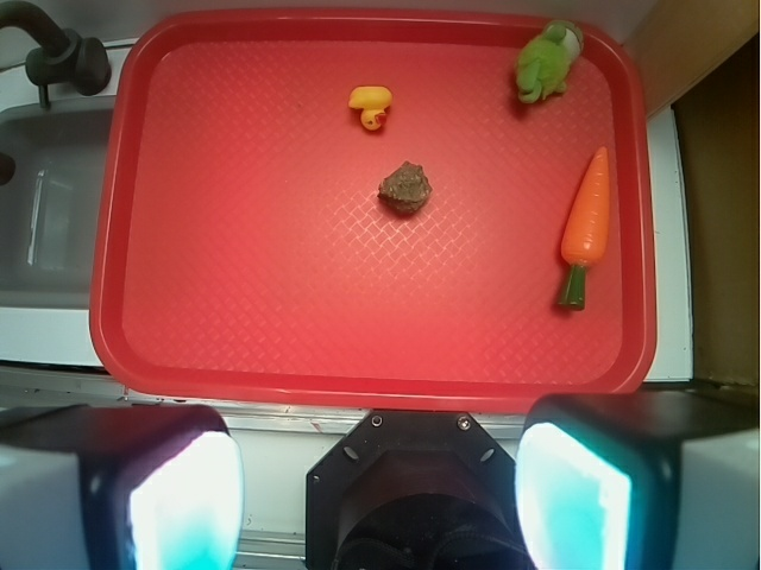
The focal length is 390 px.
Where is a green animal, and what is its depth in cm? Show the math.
Location: (542, 65)
Edges: (521, 52), (569, 71)
Size in the image = √((569 - 521)² + (71 - 52)²) = 52 px
Physical size ≈ 3.9 cm
Distance from the camera = focal length · physical size / size in the image = 390 · 3.9 / 52 = 29.2 cm
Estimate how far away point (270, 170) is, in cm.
30.5
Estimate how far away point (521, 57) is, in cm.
28.6
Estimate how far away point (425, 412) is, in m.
0.275
